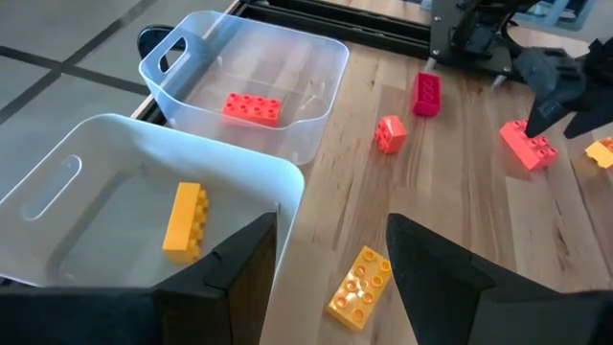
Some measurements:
more distant: the yellow brick near column 359, row 288 or the orange-red brick near column 254, row 107: orange-red brick
the surface at column 261, row 112 camera distance (centimeters): 35
the surface at column 117, row 23 camera depth (centimeters): 187
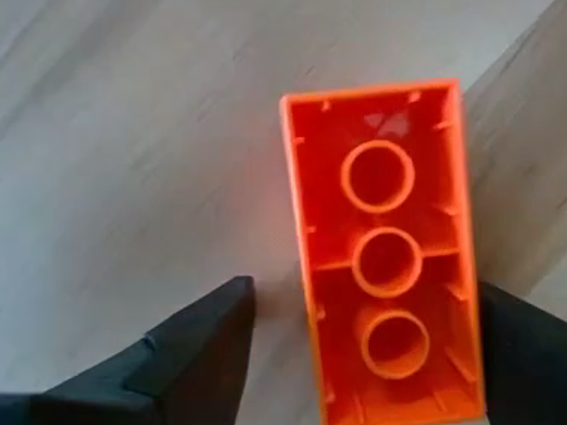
more distant: the surface at column 449, row 167 or the surface at column 272, row 281: surface at column 272, row 281
the orange-red block near column 390, row 257 camera distance (centimeters): 9
the surface at column 500, row 269 camera depth (centimeters): 11
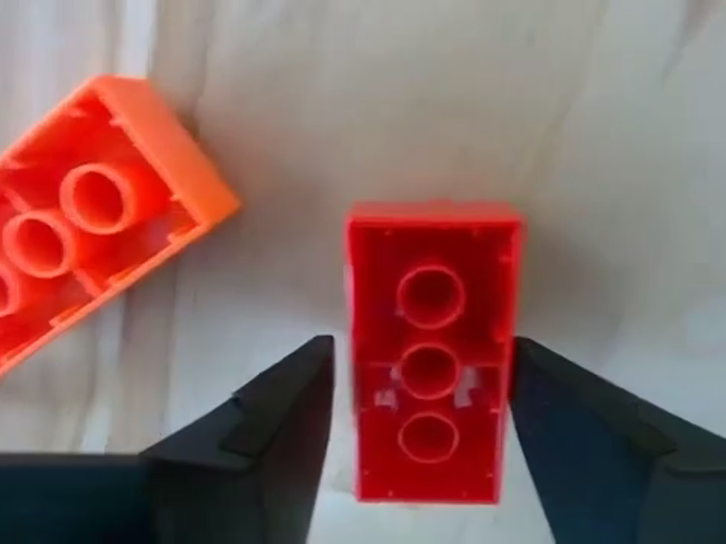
the orange-red block near column 55, row 227 camera distance (centimeters): 10
the red block near column 433, row 348 camera depth (centimeters): 9
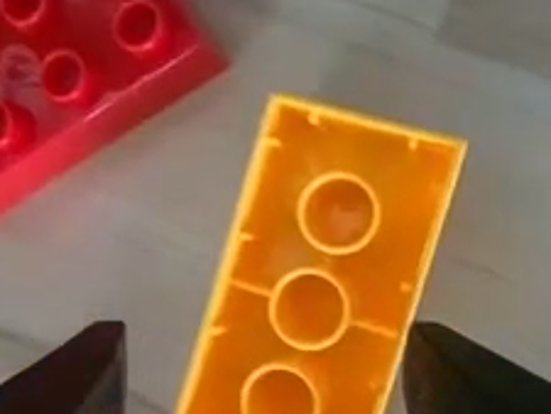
the red block near column 42, row 69 camera distance (centimeters): 14
the orange block near column 312, row 317 camera depth (centimeters): 13
